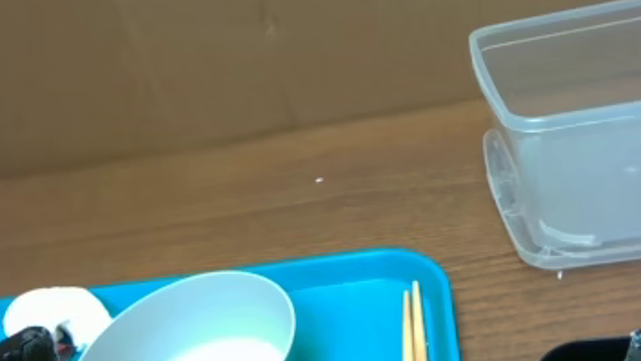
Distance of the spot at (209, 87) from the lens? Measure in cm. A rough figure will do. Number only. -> 65
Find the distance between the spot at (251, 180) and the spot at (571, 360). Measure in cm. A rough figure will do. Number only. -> 38
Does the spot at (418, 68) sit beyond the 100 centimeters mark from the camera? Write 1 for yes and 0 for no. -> 0
